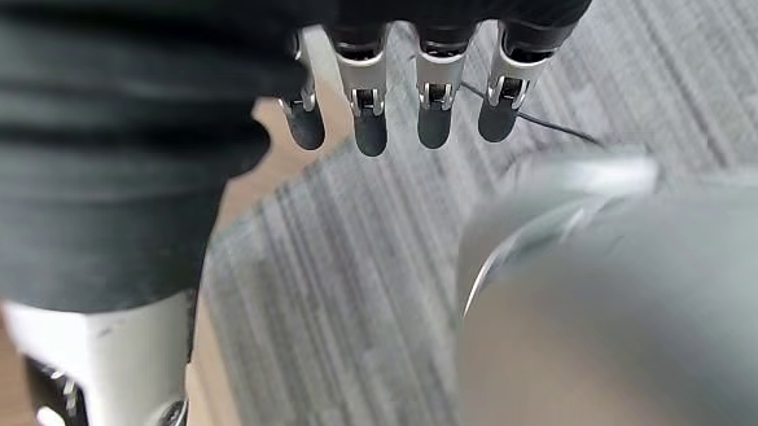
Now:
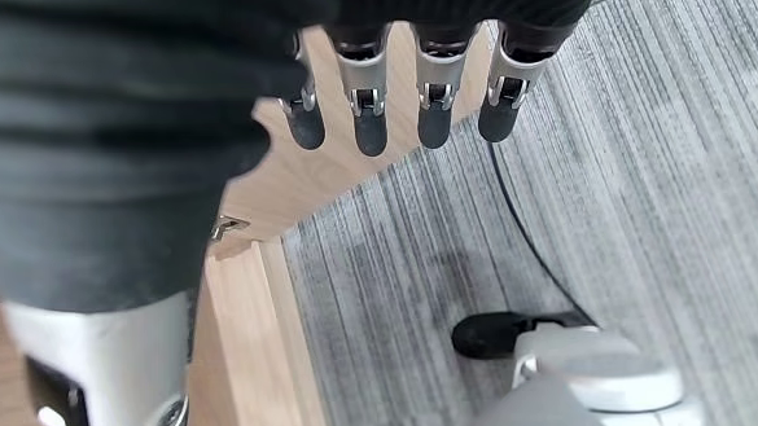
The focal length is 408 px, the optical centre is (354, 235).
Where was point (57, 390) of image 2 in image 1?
on the gripper
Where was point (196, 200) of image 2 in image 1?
on the gripper
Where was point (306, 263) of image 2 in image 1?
[217, 279]
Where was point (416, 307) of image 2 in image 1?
[315, 313]
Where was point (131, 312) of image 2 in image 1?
on the gripper
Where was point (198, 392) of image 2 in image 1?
hidden
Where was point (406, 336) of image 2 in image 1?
[307, 339]
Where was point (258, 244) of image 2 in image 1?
hidden
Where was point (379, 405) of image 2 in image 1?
[287, 405]
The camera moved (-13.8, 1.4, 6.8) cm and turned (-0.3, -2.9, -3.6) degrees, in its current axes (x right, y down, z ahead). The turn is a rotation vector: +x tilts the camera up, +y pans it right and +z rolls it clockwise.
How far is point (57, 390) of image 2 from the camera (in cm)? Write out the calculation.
In image 1: it moves with the camera, so can't triangulate
Depth ~ 7.2 cm
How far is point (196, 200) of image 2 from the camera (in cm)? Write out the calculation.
In image 1: it moves with the camera, so can't triangulate
Depth ~ 6.3 cm
